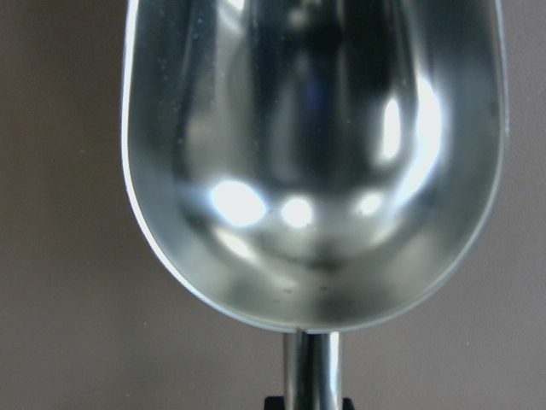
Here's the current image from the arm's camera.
Input: Depth difference? point (11, 307) vs. point (518, 82).
Output: 1.3 inches.
Input: Estimate how far from the lens point (370, 139) is.
Output: 5.0 inches.
Input: Let me know the depth of point (256, 125).
Output: 4.9 inches.
Input: Depth reading at point (29, 322)?
Output: 7.1 inches.
